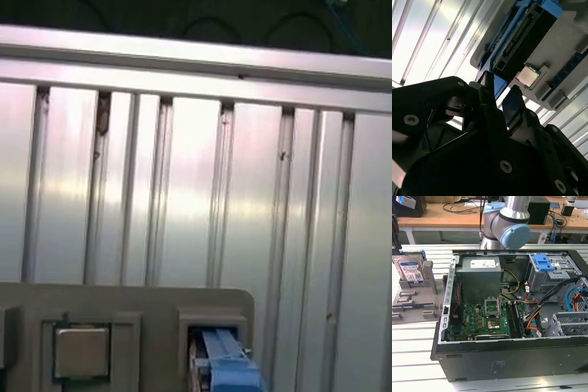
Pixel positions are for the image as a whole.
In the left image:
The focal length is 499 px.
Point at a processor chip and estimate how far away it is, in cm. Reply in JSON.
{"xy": [83, 352], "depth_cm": 30.3}
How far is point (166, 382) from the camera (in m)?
0.313
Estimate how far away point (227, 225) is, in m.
0.322
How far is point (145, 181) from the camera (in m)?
0.321
